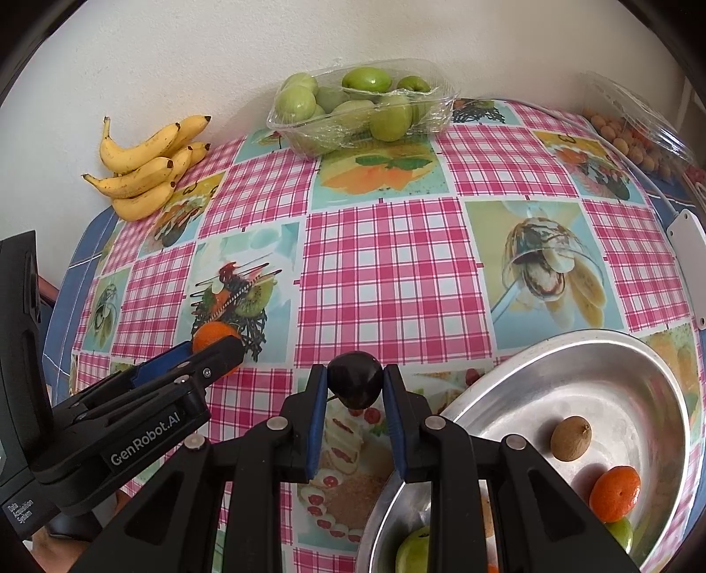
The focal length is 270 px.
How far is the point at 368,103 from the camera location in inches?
7.73

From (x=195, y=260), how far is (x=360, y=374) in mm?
207

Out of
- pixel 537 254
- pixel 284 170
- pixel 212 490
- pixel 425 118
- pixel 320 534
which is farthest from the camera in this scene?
pixel 284 170

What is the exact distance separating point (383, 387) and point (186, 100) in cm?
44.0

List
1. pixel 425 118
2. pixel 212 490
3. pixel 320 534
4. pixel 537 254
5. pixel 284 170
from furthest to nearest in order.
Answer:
pixel 284 170, pixel 425 118, pixel 537 254, pixel 320 534, pixel 212 490

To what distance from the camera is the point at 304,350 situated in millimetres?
171

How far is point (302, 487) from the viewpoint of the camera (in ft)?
0.445

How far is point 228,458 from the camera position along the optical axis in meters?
0.067

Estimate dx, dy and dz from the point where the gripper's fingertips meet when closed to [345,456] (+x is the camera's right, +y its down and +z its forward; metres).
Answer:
(-0.005, 0.052, 0.010)

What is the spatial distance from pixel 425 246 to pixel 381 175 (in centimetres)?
8.3

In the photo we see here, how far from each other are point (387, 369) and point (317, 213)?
0.490 ft

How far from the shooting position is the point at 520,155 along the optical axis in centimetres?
19.6

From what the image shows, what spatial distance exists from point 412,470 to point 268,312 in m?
0.151

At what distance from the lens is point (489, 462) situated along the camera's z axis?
64 millimetres

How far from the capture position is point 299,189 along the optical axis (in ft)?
0.753

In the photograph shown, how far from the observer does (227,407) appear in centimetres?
16.6

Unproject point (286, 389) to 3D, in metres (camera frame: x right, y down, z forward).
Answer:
(-0.042, 0.055, 0.162)

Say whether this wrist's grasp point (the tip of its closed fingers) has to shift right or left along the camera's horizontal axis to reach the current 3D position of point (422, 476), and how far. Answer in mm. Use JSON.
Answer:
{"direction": "right", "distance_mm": 20}

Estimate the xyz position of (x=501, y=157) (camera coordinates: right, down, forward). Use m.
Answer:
(0.140, -0.136, 0.199)

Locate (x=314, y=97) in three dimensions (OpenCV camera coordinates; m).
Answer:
(-0.038, -0.207, 0.212)

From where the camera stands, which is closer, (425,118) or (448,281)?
(448,281)

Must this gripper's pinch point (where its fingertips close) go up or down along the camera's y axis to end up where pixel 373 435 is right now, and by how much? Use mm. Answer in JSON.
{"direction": "down", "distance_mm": 39}

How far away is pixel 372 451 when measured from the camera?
0.137m

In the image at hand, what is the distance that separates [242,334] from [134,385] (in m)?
0.089

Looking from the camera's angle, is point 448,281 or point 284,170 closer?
point 448,281

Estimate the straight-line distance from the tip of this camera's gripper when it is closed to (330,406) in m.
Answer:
0.037

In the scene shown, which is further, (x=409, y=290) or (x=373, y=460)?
(x=409, y=290)
